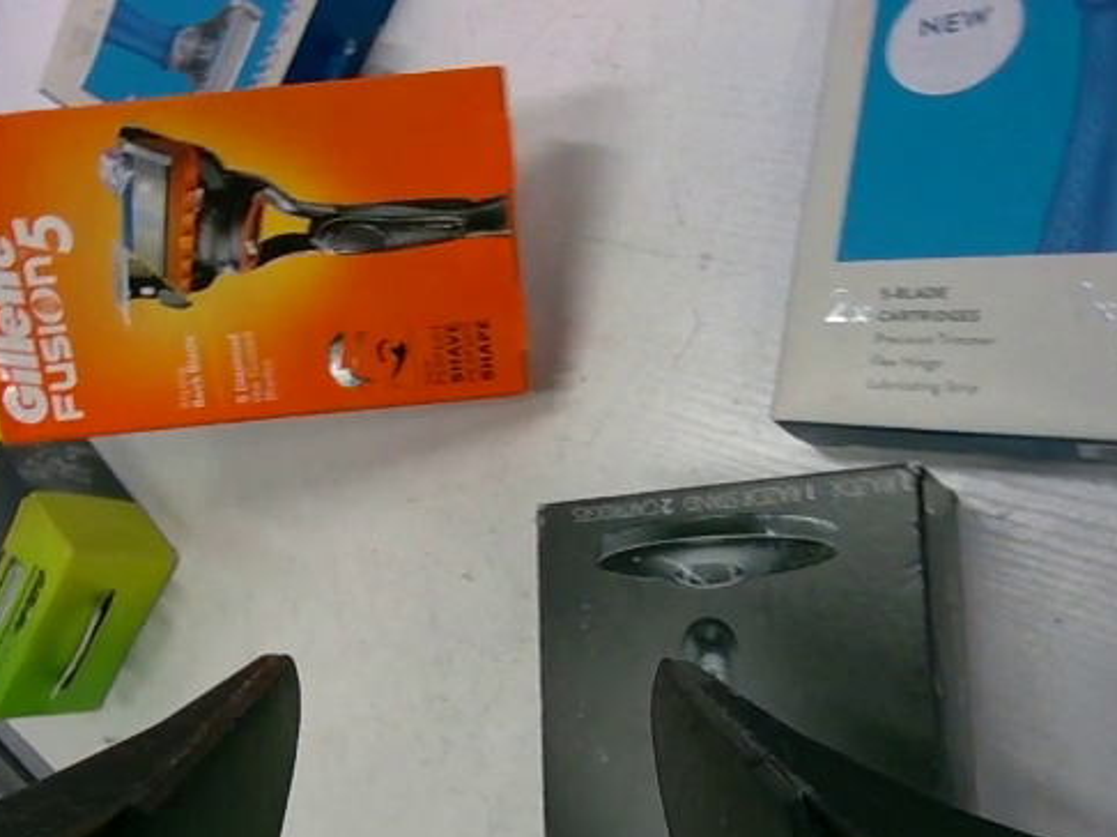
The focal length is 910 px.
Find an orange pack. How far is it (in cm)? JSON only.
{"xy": [288, 251], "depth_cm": 27.7}
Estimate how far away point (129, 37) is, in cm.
41.8
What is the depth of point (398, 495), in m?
0.345
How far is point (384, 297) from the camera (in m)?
0.281
